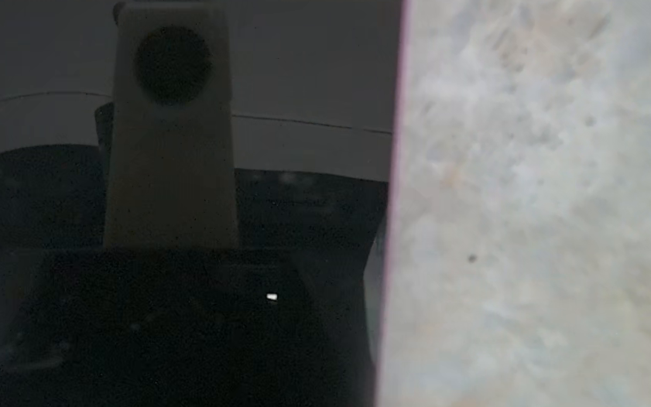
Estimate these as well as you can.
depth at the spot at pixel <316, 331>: 3.7 inches
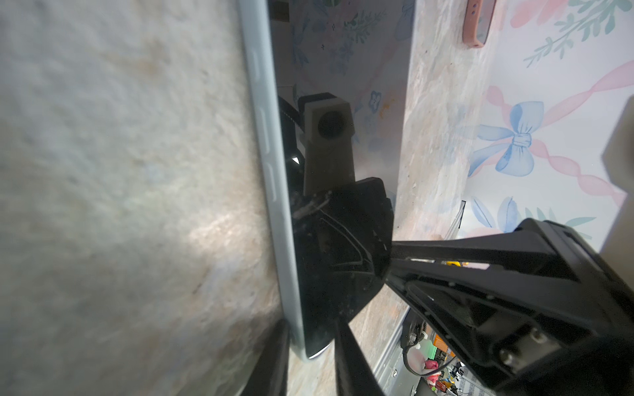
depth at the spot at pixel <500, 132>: 18.9 inches
